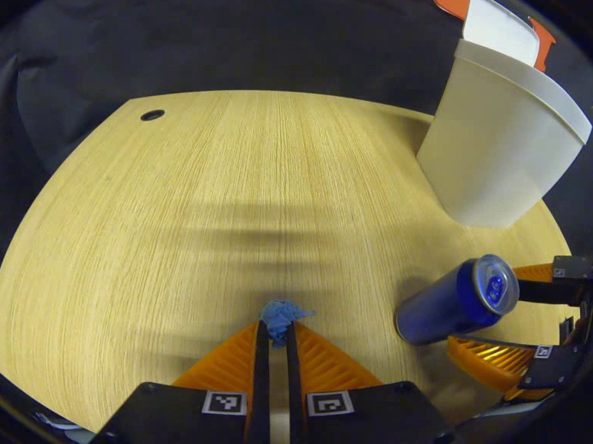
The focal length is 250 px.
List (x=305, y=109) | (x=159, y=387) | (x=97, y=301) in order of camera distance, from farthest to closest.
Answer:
1. (x=305, y=109)
2. (x=97, y=301)
3. (x=159, y=387)

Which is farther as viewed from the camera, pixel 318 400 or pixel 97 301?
pixel 97 301

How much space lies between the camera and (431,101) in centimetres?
55.3

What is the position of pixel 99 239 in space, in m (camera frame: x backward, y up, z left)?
(-0.200, -0.022, 0.209)

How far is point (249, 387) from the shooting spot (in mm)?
66

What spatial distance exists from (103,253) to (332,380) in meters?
0.24

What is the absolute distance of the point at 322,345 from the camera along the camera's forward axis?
0.10 meters

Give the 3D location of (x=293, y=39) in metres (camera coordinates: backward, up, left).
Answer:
(-0.405, 0.468, -0.005)

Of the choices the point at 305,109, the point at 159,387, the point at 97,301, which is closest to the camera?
the point at 159,387

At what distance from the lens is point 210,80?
475 mm

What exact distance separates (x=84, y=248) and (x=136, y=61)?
51.6cm

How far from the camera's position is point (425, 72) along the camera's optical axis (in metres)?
0.47

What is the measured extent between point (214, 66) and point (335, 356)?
633 millimetres

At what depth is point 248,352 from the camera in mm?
94

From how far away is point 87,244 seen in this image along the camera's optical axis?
0.631 ft

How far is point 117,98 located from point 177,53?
0.664ft

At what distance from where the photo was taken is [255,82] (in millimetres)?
501

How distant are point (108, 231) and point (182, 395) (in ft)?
0.77

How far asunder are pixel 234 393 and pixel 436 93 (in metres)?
0.79

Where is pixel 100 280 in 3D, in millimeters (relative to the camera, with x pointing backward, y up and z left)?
(-171, -64, 184)

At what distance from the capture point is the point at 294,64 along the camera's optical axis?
466 millimetres

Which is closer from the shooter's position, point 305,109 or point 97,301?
point 97,301
